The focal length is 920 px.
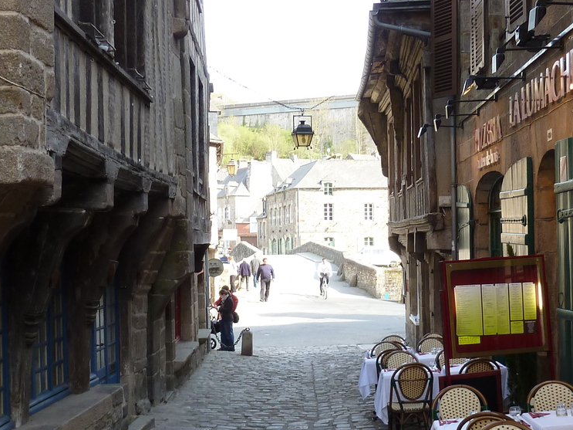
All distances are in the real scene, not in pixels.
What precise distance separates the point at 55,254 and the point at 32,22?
89.7 inches

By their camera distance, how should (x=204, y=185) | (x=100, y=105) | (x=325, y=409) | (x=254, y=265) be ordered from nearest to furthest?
(x=100, y=105) < (x=325, y=409) < (x=204, y=185) < (x=254, y=265)

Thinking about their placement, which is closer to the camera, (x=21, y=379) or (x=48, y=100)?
(x=48, y=100)

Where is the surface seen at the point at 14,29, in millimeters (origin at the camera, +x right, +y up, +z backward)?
(-1442, 977, -5030)

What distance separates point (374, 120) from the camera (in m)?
22.0

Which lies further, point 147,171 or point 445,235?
point 445,235

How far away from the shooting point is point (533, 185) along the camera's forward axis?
29.6 ft

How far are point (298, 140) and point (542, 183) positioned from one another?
12171 millimetres

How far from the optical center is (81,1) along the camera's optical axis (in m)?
7.00

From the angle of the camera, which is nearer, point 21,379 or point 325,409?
point 21,379

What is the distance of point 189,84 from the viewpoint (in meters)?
13.0

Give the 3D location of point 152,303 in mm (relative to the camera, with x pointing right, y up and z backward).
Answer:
(-1706, -1136, -11794)

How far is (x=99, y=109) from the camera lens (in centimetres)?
694

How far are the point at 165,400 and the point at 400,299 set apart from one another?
74.1 ft

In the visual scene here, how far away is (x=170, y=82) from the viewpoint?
1073cm

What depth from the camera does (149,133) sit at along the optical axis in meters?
8.98

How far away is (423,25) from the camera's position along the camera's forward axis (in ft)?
48.5

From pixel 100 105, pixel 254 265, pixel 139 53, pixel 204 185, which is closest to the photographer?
pixel 100 105

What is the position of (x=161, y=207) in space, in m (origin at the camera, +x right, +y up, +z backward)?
(-1.36, 0.08, -10.19)

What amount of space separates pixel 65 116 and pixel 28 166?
3.42ft

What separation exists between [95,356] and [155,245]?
1.60 meters

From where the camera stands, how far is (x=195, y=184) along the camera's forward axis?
1456 centimetres

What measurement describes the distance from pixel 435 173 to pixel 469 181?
1.30 metres
